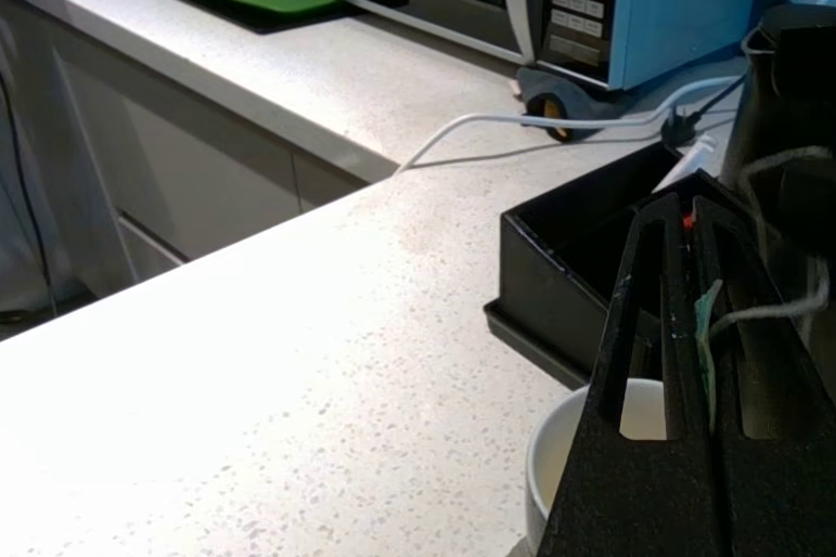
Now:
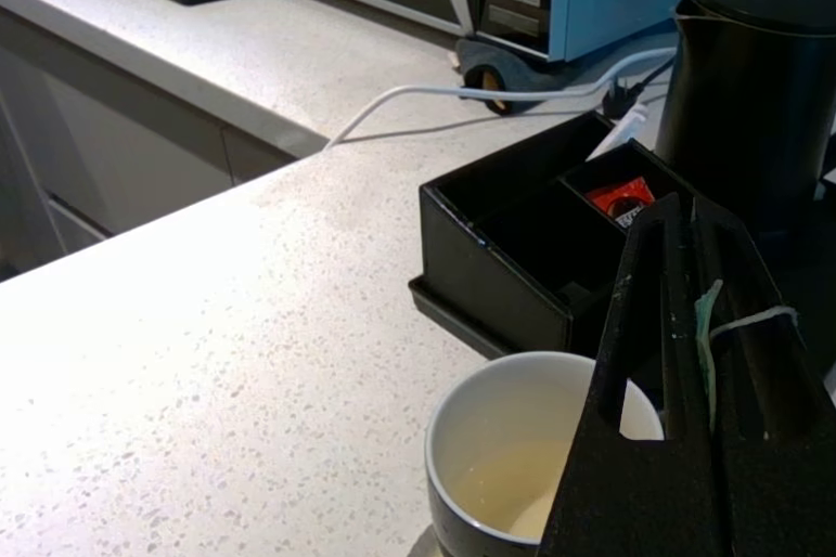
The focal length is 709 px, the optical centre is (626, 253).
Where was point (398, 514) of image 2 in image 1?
[481, 533]
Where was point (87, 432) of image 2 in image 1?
[187, 445]
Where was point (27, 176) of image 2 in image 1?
[100, 194]
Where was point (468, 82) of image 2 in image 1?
[530, 110]
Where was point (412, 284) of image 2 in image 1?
[486, 308]
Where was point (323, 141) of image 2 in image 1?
[394, 166]
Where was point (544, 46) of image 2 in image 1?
[604, 75]
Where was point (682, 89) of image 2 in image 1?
[750, 121]
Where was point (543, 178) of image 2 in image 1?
[614, 206]
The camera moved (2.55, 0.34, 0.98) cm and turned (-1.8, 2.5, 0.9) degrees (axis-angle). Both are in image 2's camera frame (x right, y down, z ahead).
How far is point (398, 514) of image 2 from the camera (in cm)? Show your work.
In image 1: (481, 533)
Lens distortion: small
Without the rotation = (481, 533) rotated by (1.8, -2.5, -0.9) degrees = (455, 513)
Parallax in x = 455 - 398 = 57 px
Pixels from centre = 455 - 626 = -171 px
Depth = (focal length · move right - pixels from centre · move ahead) / parallax = (709 · 2.55 - (-171) · 0.98) / 57 = (1807.95 - (-167.58)) / 57 = 1975.53 / 57 = 34.7 cm
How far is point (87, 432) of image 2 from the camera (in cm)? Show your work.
In image 1: (187, 445)
Lens distortion: small
Without the rotation = (187, 445) rotated by (1.8, -2.5, -0.9) degrees = (150, 434)
Parallax in x = 150 - 87 = 63 px
Pixels from centre = 150 - 626 = -476 px
Depth = (focal length · move right - pixels from centre · move ahead) / parallax = (709 · 2.55 - (-476) · 0.98) / 63 = (1807.95 - (-466.48)) / 63 = 2274.43 / 63 = 36.1 cm
